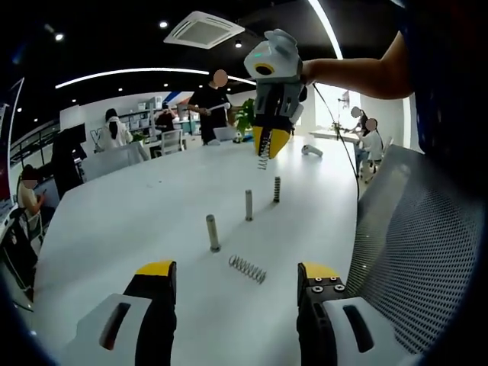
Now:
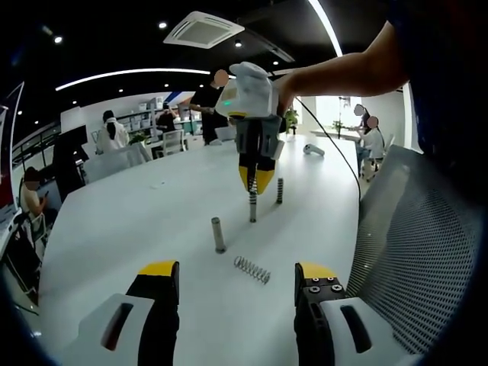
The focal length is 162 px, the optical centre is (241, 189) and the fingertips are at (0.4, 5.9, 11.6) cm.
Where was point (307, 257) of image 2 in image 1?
[306, 257]
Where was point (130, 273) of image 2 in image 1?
[126, 271]
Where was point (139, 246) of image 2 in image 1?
[135, 244]
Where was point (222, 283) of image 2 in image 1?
[218, 282]
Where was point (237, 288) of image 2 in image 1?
[233, 288]
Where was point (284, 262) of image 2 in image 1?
[281, 261]
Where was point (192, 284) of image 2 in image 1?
[187, 283]
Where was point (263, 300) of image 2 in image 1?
[260, 299]
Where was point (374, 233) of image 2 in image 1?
[372, 234]
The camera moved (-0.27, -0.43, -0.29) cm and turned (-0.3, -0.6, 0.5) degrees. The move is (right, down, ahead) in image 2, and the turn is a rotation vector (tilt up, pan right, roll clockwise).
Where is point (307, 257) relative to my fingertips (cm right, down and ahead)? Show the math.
Same point in image 1: (306, 257)
Lens distortion: too large to triangulate
Depth by eye ≈ 20.7 cm
Right of the camera ≈ 9.6 cm
Down from the camera ≈ 9.8 cm
Offset = (right, down, depth) − fingertips = (9.6, 9.8, 20.7) − (0.4, 5.9, 11.6) = (9.2, 3.9, 9.1) cm
Between the fingers? no
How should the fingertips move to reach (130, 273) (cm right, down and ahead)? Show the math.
Same point in image 1: (126, 271)
Lens distortion: too large to triangulate
Depth by eye ≈ 18.1 cm
Right of the camera ≈ -17.3 cm
Down from the camera ≈ 12.9 cm
Offset = (right, down, depth) − fingertips = (-17.3, 12.9, 18.1) − (0.4, 5.9, 11.6) = (-17.7, 7.0, 6.5) cm
Between the fingers? no
